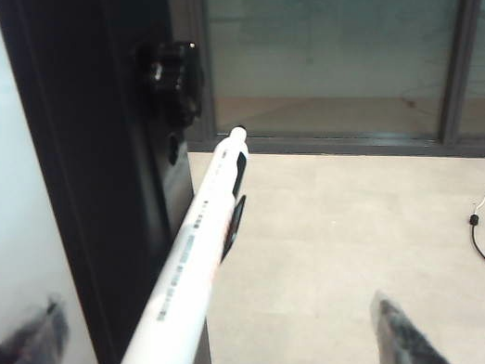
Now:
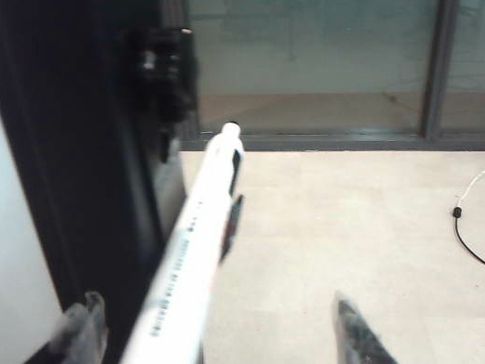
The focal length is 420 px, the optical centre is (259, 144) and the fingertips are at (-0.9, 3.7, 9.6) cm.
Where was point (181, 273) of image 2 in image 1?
[186, 265]
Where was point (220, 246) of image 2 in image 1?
[222, 244]
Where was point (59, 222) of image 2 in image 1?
[79, 218]
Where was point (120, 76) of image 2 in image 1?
[132, 86]
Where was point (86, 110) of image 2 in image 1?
[102, 116]
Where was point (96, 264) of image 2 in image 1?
[111, 256]
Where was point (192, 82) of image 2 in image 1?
[199, 90]
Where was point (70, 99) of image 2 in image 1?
[88, 106]
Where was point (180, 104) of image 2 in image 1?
[186, 111]
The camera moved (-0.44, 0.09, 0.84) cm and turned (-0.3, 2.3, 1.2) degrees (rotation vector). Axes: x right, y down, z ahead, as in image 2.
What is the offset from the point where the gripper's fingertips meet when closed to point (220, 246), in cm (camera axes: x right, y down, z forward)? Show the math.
Match in image 1: (222, 244)
Lens distortion: small
With the camera's turn undone = (222, 244) rotated by (0.3, -2.3, -1.2) degrees = (207, 243)
Parallax in x = 207 - 220 = -13 px
Pixels from centre = 207 - 259 = -52 px
Depth = (focal length × move right - pixels from centre × move ahead) / parallax = (420 × (-0.44) - (-52) × 0.84) / (-13) = (-184.8 - (-43.68)) / (-13) = -141.12 / (-13) = 10.9 cm
Right of the camera = (x - centre x) × depth / focal length = (220 - 259) × 10.9 / 420 = -1.0 cm
Down from the camera = (y - centre y) × depth / focal length = (246 - 144) × 10.9 / 420 = 2.6 cm
From the fingertips = (right, down, depth) - fingertips = (-1.0, 2.6, 10.9) - (-0.9, 3.7, 9.6) = (-0.1, -1.1, 1.3) cm
Would closing now pinch that exact spot? no
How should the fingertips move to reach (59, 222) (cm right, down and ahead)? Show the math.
Match in image 1: (79, 218)
Lens distortion: small
With the camera's turn undone = (79, 218) rotated by (0.3, -2.3, -1.2) degrees = (60, 221)
Parallax in x = 60 - 59 = 1 px, too small to triangulate
Estimated depth ≈ 10.1 cm
Right of the camera = (x - centre x) × depth / focal length = (59 - 259) × 10.1 / 420 = -4.8 cm
Down from the camera = (y - centre y) × depth / focal length = (222 - 144) × 10.1 / 420 = 1.9 cm
From the fingertips = (right, down, depth) - fingertips = (-4.8, 1.9, 10.1) - (-0.9, 3.7, 9.6) = (-3.9, -1.8, 0.5) cm
Would closing now pinch that exact spot? maybe
